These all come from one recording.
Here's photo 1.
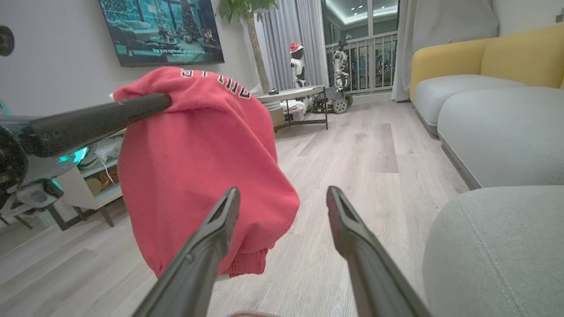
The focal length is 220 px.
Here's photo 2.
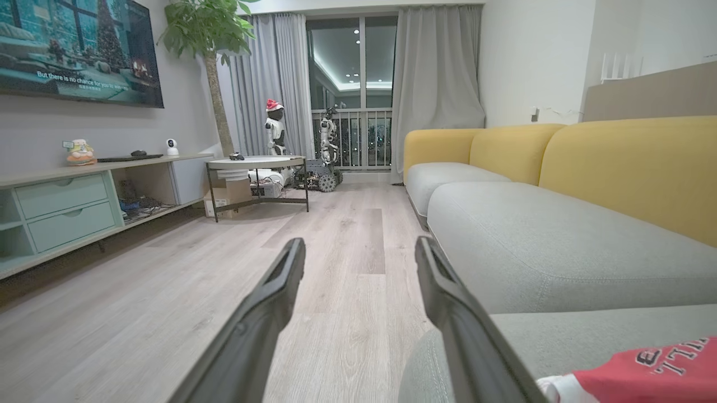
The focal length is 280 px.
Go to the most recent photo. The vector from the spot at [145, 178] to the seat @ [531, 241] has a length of 232.7 centimetres.
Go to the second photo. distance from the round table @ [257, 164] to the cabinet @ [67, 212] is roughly 109.7 centimetres
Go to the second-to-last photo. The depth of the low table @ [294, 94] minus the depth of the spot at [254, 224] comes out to 206.5 centimetres.
